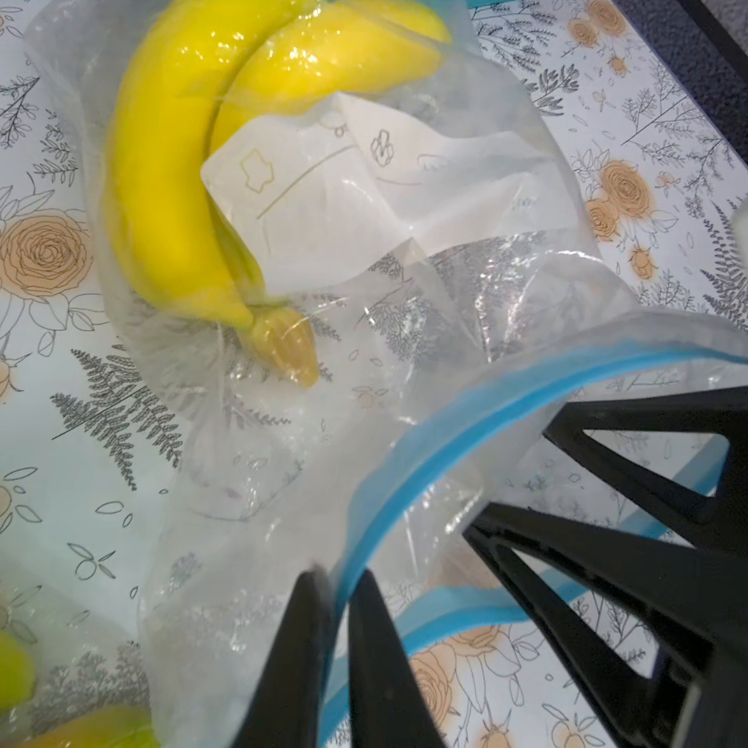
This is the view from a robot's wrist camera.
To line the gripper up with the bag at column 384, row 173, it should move 1.8 centimetres right and 5.9 centimetres up.
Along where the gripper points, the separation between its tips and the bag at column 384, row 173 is 9.4 centimetres.
